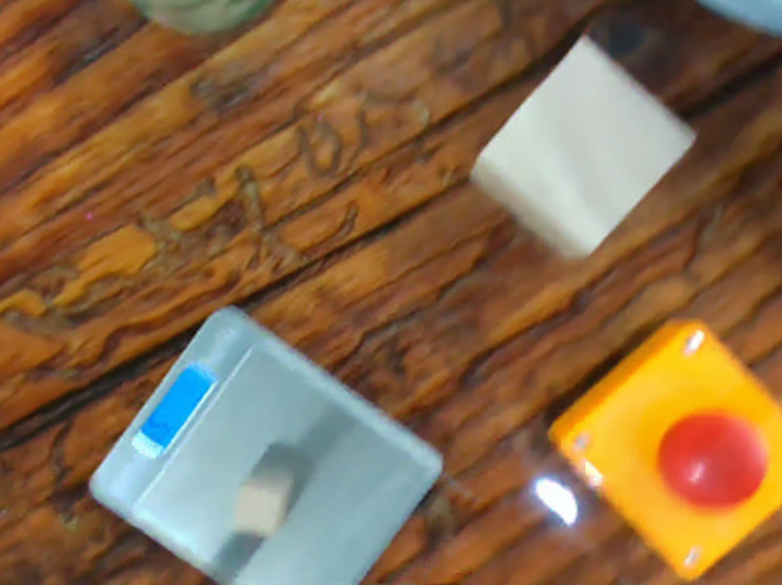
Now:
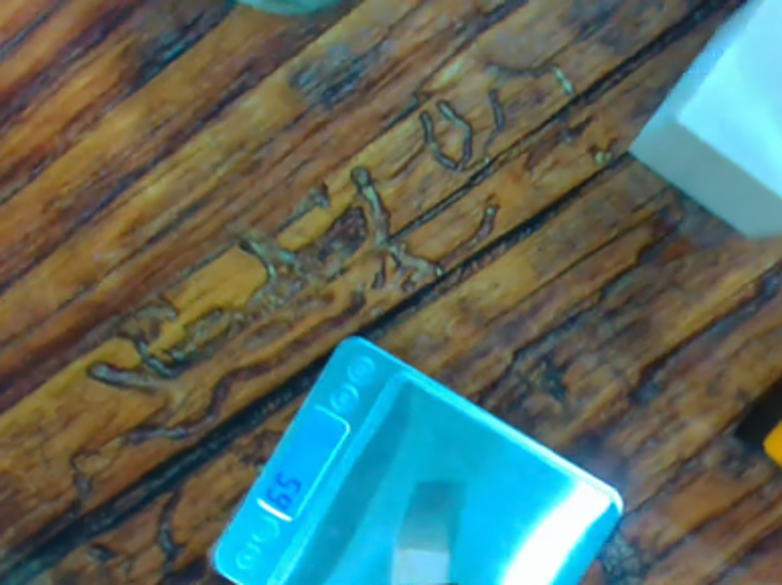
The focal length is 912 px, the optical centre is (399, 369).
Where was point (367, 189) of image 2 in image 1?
[248, 185]
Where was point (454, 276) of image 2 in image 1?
[317, 265]
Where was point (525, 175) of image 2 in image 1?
[383, 186]
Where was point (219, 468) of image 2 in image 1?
[105, 408]
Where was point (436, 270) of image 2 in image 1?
[302, 259]
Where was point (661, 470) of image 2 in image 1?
[480, 444]
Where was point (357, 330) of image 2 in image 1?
[232, 303]
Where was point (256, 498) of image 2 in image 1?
[130, 437]
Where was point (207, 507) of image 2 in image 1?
[93, 439]
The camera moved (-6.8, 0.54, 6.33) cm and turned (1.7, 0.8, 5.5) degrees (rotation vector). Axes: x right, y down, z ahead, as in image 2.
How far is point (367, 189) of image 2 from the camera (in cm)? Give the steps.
Match in image 1: (248, 185)
Lens distortion: small
With the camera's turn undone = (248, 185) rotated by (-1.7, -0.8, -5.5) degrees = (220, 228)
Parallax in x = 220 - 367 = -147 px
Pixels from centre = 220 - 399 = -179 px
Depth = (focal length * move right - pixels from centre * move ahead) / parallax = (912 * (-6.8) - (-179) * 6.33) / (-147) = (-6201.6 - (-1133.07)) / (-147) = -5068.53 / (-147) = 34.5 cm
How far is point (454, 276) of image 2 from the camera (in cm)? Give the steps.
Match in image 1: (317, 265)
Lens distortion: small
With the camera's turn undone = (317, 265) rotated by (-1.7, -0.8, -5.5) degrees = (296, 301)
Parallax in x = 296 - 454 = -158 px
Pixels from centre = 296 - 399 = -103 px
Depth = (focal length * move right - pixels from centre * move ahead) / parallax = (912 * (-6.8) - (-103) * 6.33) / (-158) = (-6201.6 - (-651.99)) / (-158) = -5549.61 / (-158) = 35.1 cm
